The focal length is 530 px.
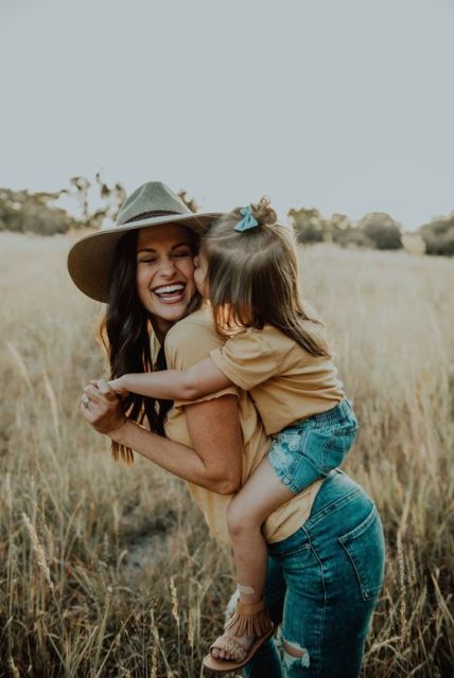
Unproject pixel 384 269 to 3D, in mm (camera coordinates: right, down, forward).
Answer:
(3251, -1434, 10891)

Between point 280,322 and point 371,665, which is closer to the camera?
point 280,322

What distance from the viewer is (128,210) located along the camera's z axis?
1825 millimetres

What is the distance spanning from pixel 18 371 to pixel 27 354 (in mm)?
1011

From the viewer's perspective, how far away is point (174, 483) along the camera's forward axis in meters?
3.31

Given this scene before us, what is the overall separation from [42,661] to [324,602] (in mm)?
1226

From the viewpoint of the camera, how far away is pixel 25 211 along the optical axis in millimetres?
34156

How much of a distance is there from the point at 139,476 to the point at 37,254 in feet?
30.4

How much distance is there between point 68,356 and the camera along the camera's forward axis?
512 cm

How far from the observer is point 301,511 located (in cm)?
144

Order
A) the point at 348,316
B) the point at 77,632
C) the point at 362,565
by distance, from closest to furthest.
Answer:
the point at 362,565 → the point at 77,632 → the point at 348,316

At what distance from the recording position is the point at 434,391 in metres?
3.28

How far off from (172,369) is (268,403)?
30 centimetres

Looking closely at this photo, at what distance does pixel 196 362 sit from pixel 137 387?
0.24m

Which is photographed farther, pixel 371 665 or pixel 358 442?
pixel 358 442

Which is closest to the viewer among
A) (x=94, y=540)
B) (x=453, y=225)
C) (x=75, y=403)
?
(x=94, y=540)

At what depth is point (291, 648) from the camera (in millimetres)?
1460

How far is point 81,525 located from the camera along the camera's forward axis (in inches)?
105

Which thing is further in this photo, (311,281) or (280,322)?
(311,281)

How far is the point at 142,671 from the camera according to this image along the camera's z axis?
2037 mm

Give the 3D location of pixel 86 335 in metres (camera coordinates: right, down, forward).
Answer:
(-1.52, -0.04, 5.72)

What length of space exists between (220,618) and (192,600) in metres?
0.17

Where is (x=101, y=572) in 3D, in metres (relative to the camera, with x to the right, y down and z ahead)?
(-0.58, 1.08, 2.43)
